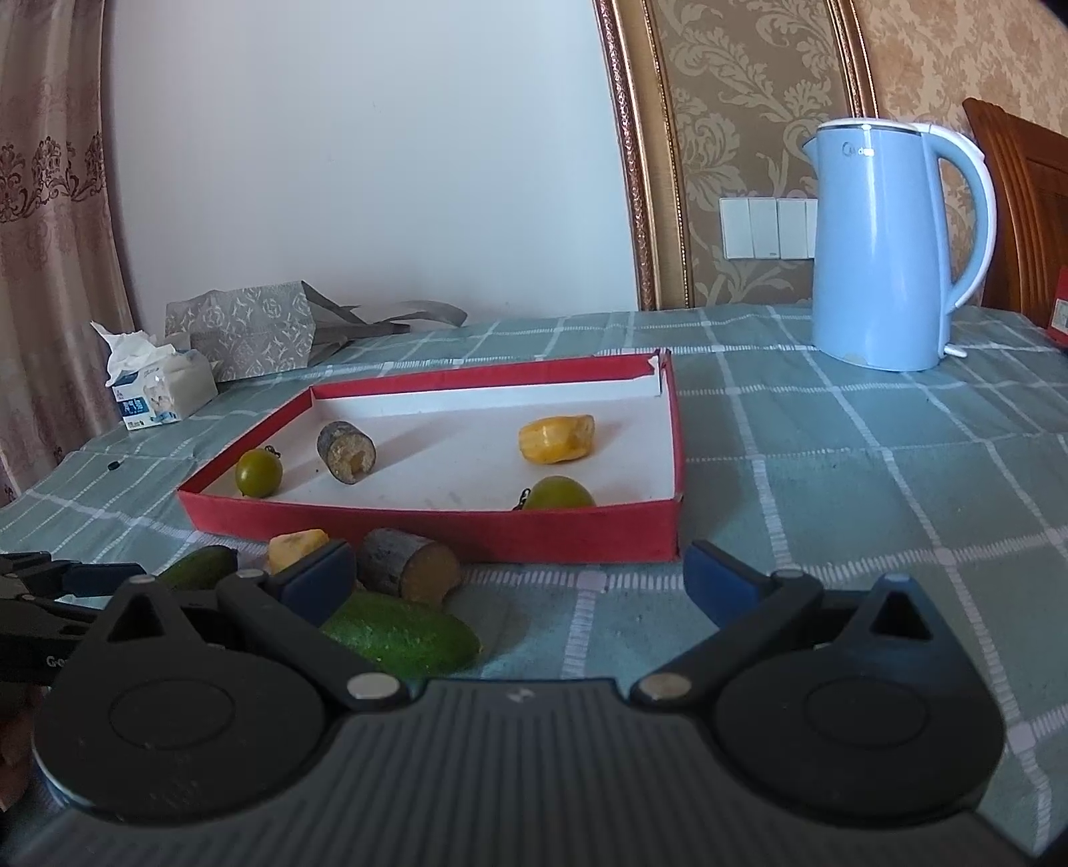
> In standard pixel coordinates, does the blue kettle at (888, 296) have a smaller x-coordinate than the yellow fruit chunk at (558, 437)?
No
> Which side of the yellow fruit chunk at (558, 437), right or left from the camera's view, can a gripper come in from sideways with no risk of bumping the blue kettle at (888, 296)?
Left
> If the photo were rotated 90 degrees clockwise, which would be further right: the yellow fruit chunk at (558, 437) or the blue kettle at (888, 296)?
The blue kettle
